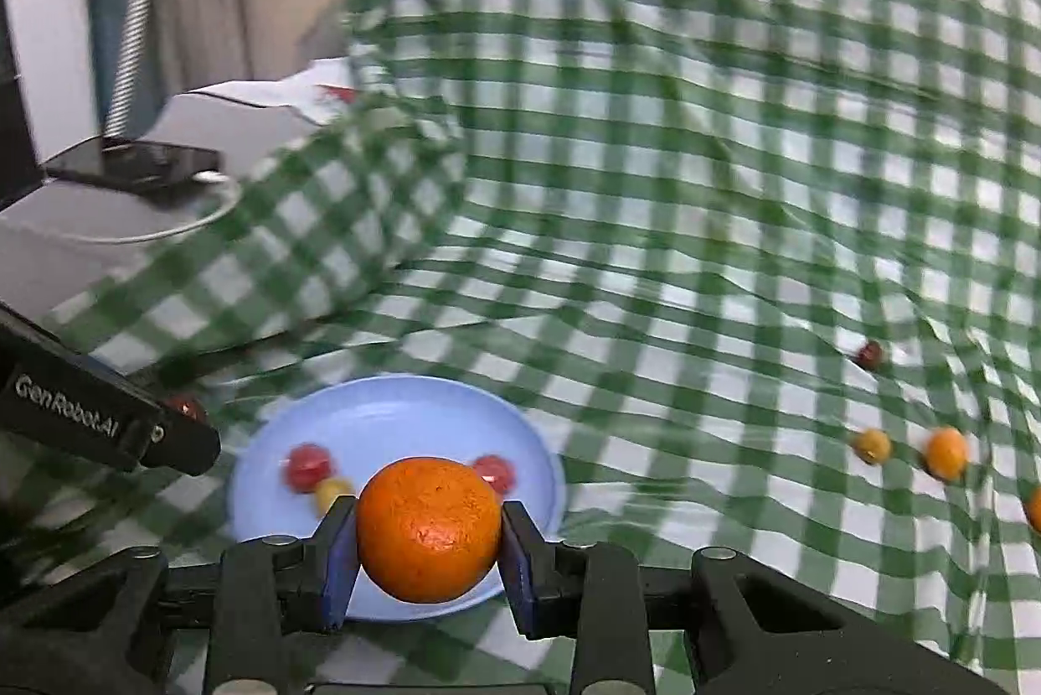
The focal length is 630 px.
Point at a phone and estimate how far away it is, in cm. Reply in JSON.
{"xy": [103, 163], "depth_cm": 44.4}
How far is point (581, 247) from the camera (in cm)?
65.2
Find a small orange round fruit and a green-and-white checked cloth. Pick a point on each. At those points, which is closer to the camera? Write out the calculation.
Small orange round fruit: at (429, 522), depth ≈ 12.7 cm
Green-and-white checked cloth: at (662, 147), depth ≈ 61.6 cm
Compare the depths: 12.7 < 61.6
Closer to the camera: small orange round fruit
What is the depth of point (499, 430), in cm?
41.6
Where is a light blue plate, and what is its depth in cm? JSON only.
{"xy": [368, 424], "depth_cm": 43.4}
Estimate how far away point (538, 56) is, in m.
0.642
